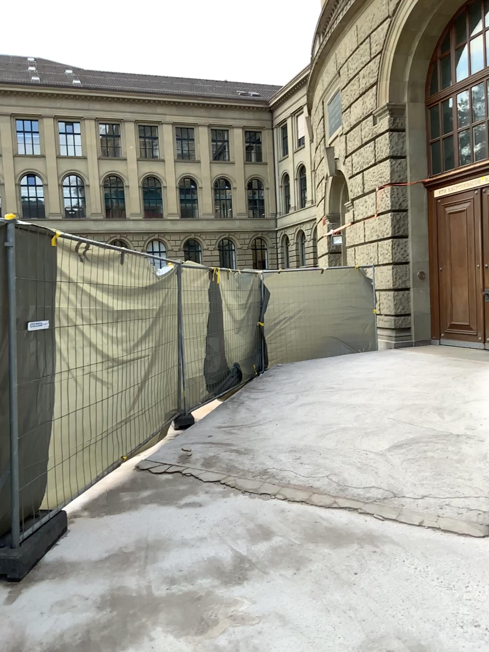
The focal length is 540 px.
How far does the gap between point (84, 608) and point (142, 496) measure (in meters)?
1.49

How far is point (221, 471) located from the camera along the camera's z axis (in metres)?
4.61

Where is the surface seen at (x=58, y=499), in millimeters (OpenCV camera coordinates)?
(-1248, 1170, 3623)

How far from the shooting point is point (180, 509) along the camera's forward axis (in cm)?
388

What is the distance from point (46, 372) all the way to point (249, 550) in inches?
64.5

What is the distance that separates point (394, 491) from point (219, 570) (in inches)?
63.4

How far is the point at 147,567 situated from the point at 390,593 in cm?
132

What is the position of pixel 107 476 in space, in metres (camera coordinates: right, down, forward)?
(-1.19, 1.30, 4.65)

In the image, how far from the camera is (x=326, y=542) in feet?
10.9

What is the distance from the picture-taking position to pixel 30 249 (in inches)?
125

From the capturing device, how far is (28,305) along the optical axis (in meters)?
3.17

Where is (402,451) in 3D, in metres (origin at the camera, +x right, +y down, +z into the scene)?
(1.39, 1.13, 4.82)

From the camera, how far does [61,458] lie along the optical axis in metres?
3.68

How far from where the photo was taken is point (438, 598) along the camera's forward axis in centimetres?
267

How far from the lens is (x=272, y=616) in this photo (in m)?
2.56

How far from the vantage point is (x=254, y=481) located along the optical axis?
14.3 ft
